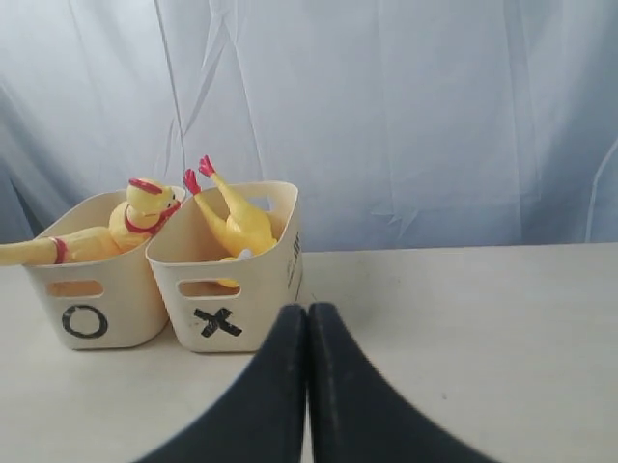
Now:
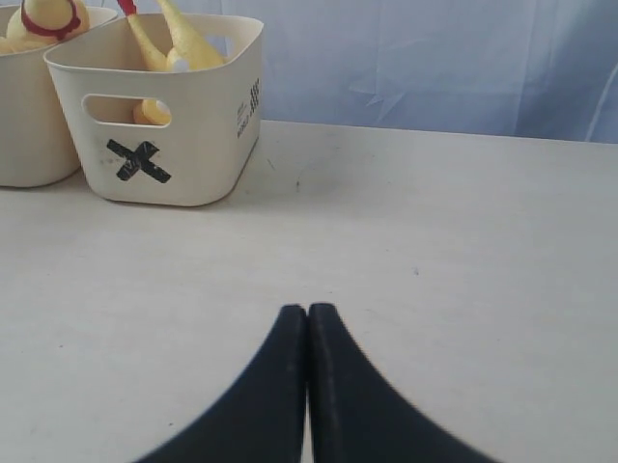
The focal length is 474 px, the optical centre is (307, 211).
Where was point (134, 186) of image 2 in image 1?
[214, 340]
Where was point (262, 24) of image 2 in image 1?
[297, 189]
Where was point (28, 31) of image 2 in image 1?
[129, 231]
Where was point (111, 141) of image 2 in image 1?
[197, 310]
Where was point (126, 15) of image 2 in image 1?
[193, 195]
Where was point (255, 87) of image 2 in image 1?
[296, 239]
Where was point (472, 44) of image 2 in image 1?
[469, 169]
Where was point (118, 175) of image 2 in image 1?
[202, 333]
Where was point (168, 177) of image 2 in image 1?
[240, 331]
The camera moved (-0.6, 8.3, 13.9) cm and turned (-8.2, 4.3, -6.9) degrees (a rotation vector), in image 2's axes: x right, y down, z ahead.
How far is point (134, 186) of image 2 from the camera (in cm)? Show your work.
Same point in image 1: (214, 340)
Lens distortion: small
With the camera's turn undone = (214, 340) rotated by (8.2, -4.3, 6.9) degrees = (169, 257)
Shift in y = 257 - 186 = 71 px
Pixels from centre = 257 - 211 = 46 px
Depth = (focal length × move down - pixels from centre × move ahead) / shift = (474 × 8.3 - 46 × 13.9) / 71 = (3934.2 - 639.4) / 71 = 3294.8 / 71 = 46.4 cm
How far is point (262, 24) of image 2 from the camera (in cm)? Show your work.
Same point in image 1: (297, 189)
Lens distortion: small
With the camera's turn undone = (297, 189) rotated by (8.2, -4.3, 6.9) degrees = (268, 117)
Shift in y = 117 - 24 = 93 px
Pixels from centre = 117 - 211 = -94 px
Depth = (focal length × move down - pixels from centre × move ahead) / shift = (474 × 8.3 - (-94) × 13.9) / 93 = (3934.2 - (-1306.6)) / 93 = 5240.8 / 93 = 56.4 cm
